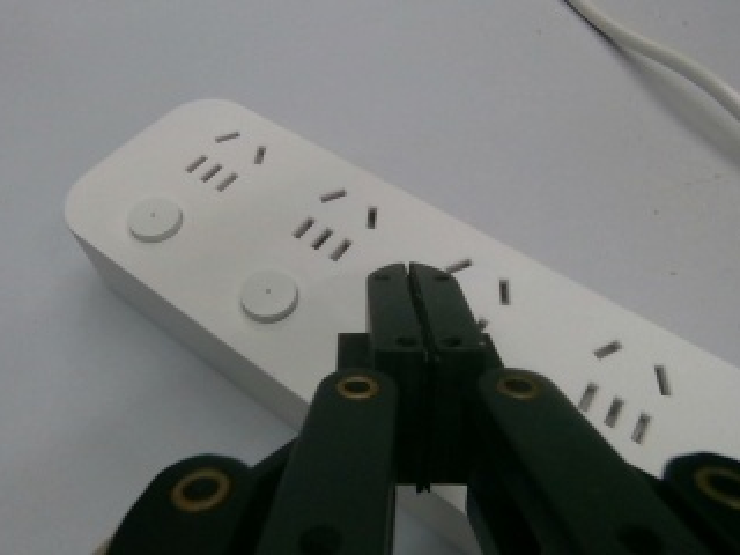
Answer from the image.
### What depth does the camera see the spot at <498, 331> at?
12.6 cm

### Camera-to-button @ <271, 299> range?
12.7 cm

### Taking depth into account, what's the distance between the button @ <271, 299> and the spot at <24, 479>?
8.3 cm

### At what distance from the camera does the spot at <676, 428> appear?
11.5 cm

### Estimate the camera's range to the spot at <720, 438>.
11.4 cm

